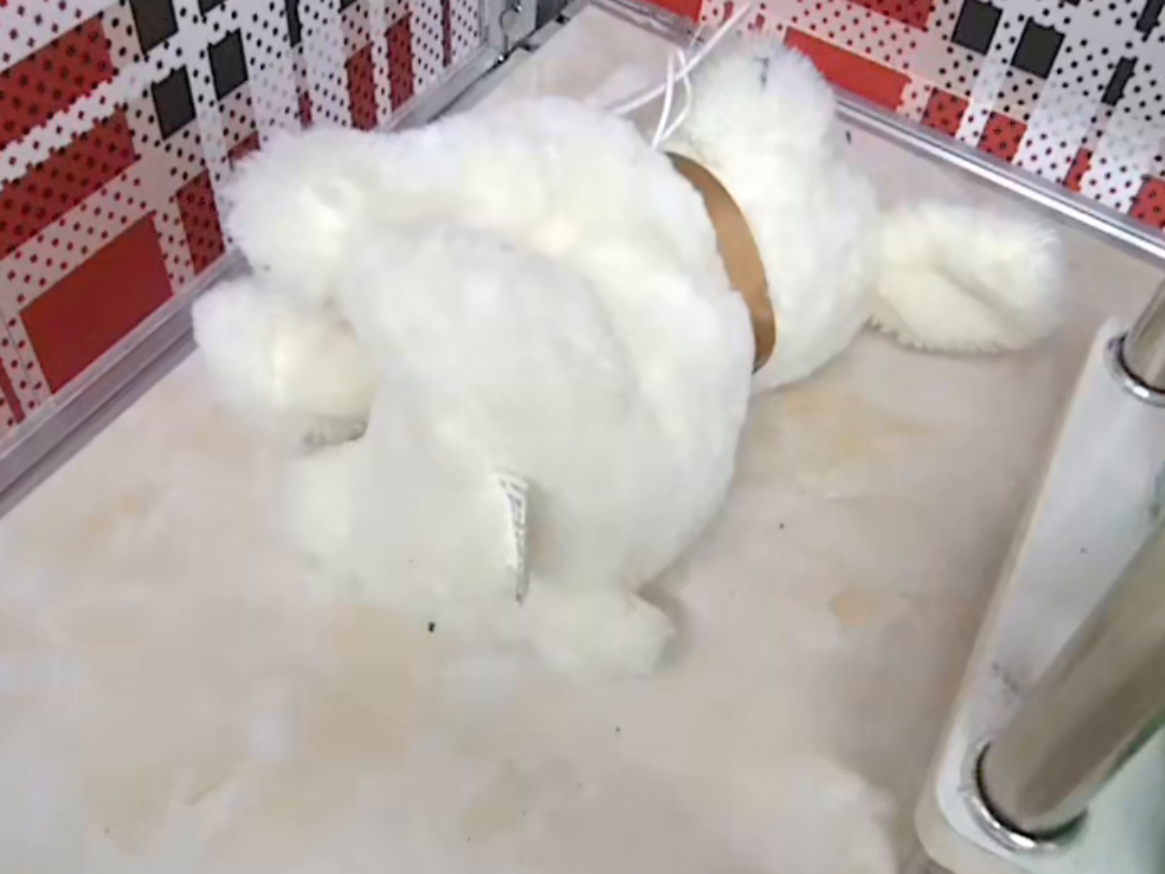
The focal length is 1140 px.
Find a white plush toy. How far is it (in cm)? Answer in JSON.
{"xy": [495, 342], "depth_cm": 27.5}
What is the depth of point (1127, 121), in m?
0.539
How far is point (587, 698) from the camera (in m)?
0.352
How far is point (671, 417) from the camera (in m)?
0.312
